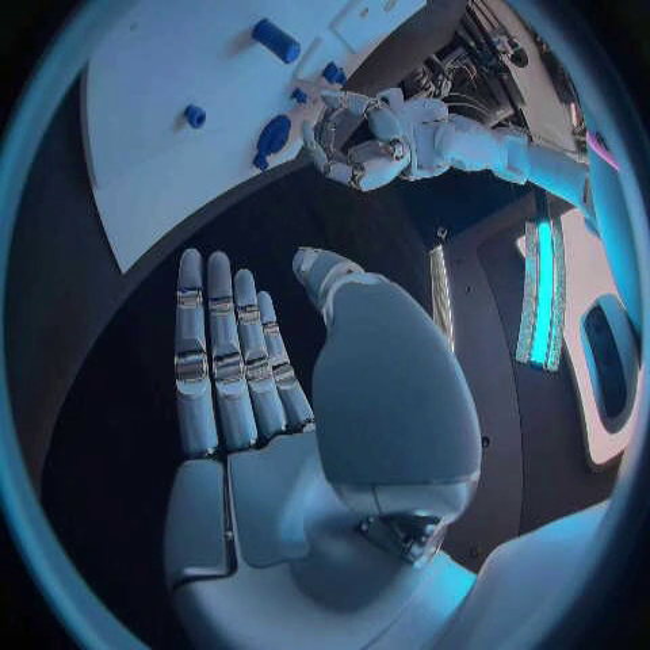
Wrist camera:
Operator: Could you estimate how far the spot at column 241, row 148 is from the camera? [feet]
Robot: 0.6 ft
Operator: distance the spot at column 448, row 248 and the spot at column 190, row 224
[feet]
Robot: 11.0 ft
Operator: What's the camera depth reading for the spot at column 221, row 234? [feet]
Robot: 0.9 ft
